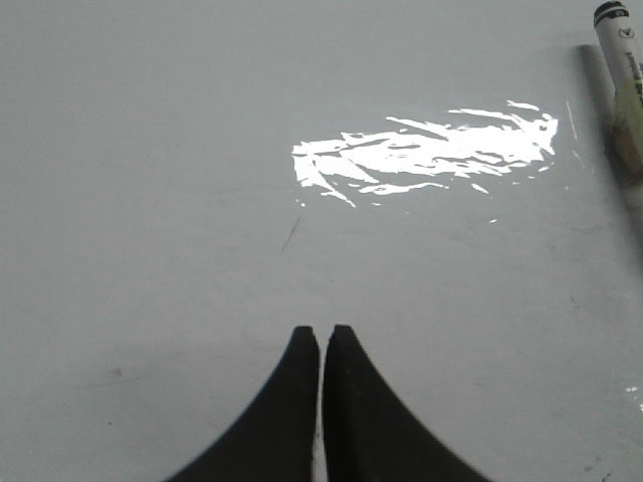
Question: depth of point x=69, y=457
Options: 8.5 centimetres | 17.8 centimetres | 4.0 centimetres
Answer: 17.8 centimetres

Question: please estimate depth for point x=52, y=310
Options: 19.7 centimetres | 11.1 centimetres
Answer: 19.7 centimetres

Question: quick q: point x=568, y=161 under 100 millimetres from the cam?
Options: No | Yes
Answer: No

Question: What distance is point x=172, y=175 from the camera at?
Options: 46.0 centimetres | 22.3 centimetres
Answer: 22.3 centimetres

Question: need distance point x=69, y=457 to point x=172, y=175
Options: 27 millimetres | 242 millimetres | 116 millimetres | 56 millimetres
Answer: 116 millimetres

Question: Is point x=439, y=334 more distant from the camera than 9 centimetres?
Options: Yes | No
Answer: Yes

